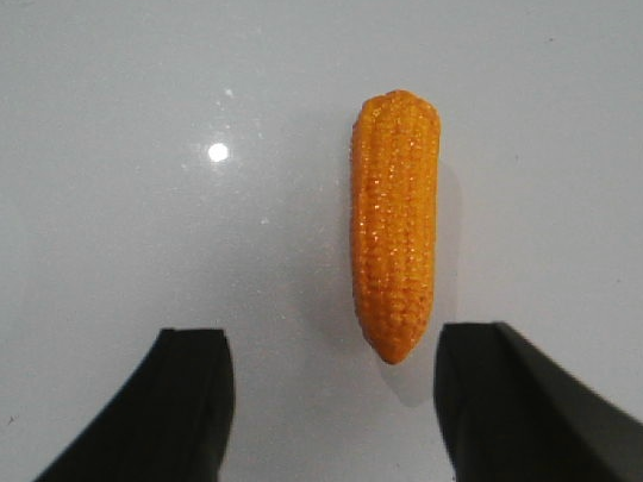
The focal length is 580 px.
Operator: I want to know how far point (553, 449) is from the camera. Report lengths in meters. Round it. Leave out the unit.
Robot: 0.08
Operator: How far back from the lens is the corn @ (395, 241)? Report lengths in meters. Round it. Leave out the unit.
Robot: 0.26
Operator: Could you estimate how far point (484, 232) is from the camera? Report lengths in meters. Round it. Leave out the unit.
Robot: 0.31
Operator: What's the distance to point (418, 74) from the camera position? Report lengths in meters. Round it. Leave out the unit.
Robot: 0.35
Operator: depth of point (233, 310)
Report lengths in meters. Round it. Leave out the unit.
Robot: 0.30
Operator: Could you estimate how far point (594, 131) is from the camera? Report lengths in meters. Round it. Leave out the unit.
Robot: 0.32
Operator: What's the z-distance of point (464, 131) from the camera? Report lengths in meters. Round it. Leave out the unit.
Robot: 0.33
